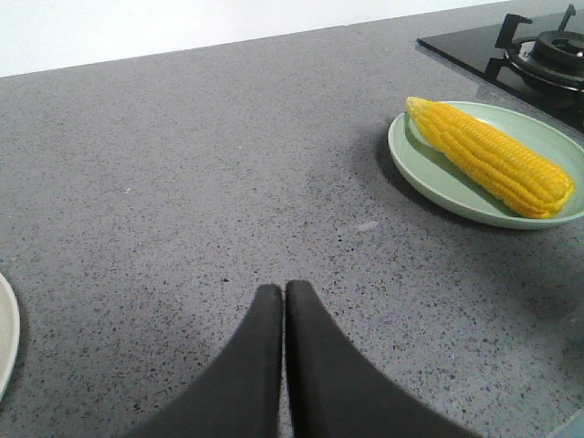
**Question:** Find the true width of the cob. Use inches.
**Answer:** Something like 2in.

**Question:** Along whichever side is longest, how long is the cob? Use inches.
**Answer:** Roughly 7in at its longest.

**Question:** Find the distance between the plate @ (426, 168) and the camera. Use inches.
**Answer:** About 17in.

